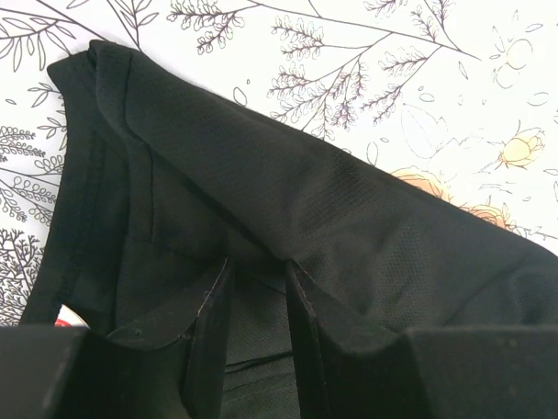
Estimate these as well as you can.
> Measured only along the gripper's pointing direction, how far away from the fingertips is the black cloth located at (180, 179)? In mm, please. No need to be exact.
About 17 mm along the axis.
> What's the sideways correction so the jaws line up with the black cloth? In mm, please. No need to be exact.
That's 29 mm left.
